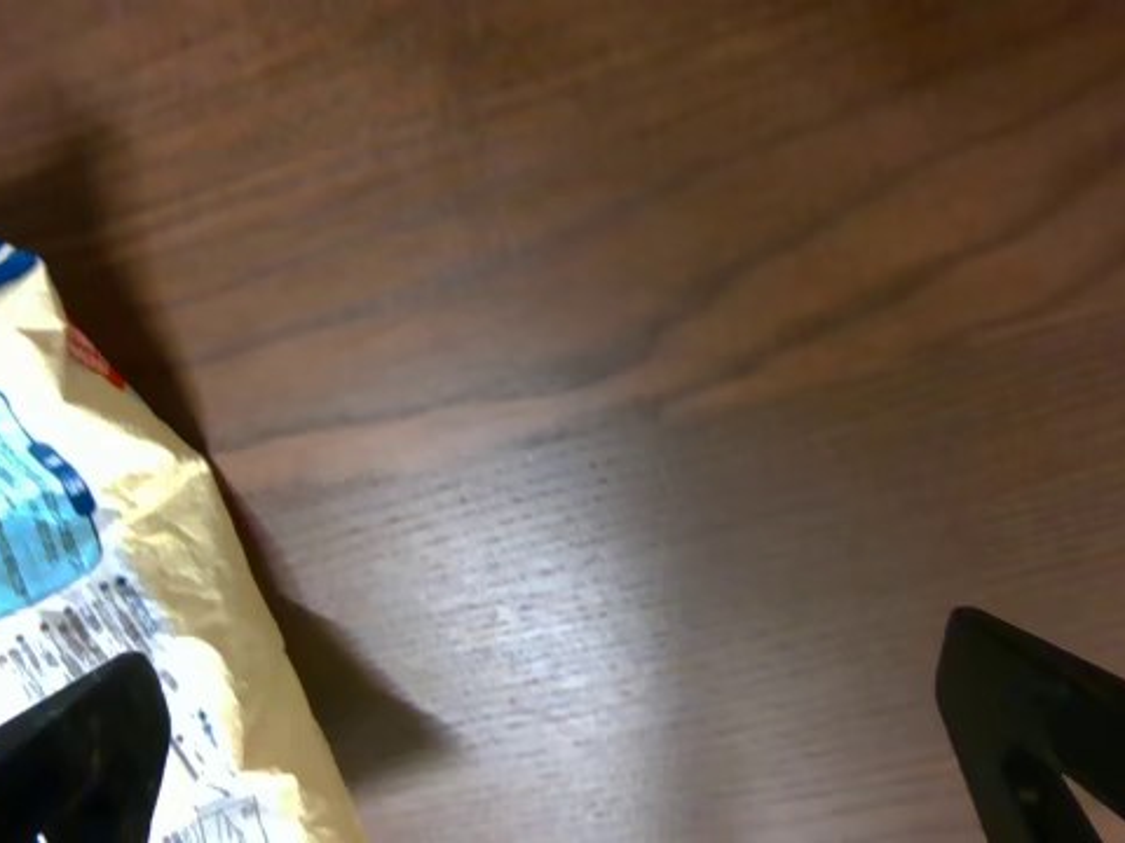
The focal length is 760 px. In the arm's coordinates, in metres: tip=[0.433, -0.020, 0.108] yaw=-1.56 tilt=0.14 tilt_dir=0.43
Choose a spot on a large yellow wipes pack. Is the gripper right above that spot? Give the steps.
Large yellow wipes pack: at (12, 549)
Going straight down, the gripper lands at: (553, 419)
Offset right in the image ≈ -0.131 m
Offset up in the image ≈ -0.025 m
Image right, in the arm's axes = (cos(yaw), sin(yaw)) = (cos(-1.56), sin(-1.56)) = (0.011, -1.000)
Image up, in the arm's axes = (-sin(yaw), cos(yaw)) = (1.000, 0.011)
Move = offset right * image right + offset up * image up = -0.131 * (0.011, -1.000) + (-0.025) * (1.000, 0.011) = (-0.026, 0.131) m
Target = tip + move = (0.433, -0.020) + (-0.026, 0.131) = (0.407, 0.111) m
Length of the move = sqrt((-0.026)^2 + 0.131^2) = 0.134 m
Lined up (within 0.02 m)? 0.134 >= 0.02, so no
